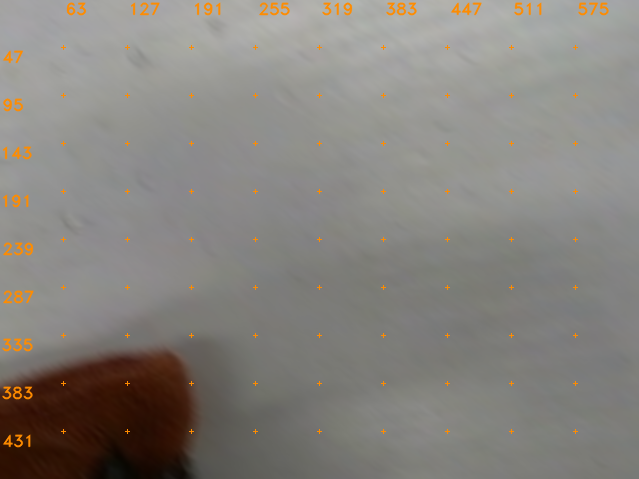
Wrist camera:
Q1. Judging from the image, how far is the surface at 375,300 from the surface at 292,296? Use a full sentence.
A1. The direct distance between the surface at 375,300 and the surface at 292,296 works out to 0.6 inches.

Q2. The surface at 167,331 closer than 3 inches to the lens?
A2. nope

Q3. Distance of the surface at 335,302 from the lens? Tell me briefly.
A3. The surface at 335,302 sits 5.8 inches from the camera.

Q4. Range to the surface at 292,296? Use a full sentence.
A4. The camera is separated from the surface at 292,296 by 5.8 inches.

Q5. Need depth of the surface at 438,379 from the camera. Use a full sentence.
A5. Looking through the camera, the surface at 438,379 is about 5.9 inches away.

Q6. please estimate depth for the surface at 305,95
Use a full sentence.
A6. From the lens, the surface at 305,95 is about 5.6 inches away.

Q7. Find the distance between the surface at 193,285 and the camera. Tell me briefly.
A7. The camera depth at the surface at 193,285 is 5.7 inches.

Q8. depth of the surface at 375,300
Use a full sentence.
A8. In camera coordinates, the surface at 375,300 has a depth of 5.8 inches.

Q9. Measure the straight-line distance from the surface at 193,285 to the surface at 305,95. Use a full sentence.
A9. A straight line from the surface at 193,285 to the surface at 305,95 would be 1.4 inches long.

